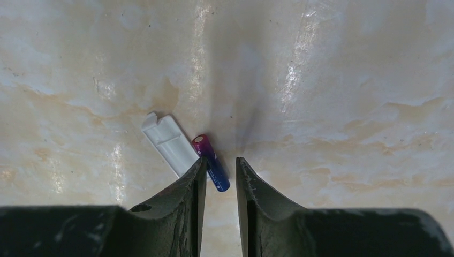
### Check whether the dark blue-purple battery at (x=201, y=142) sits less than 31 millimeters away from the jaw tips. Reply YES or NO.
YES

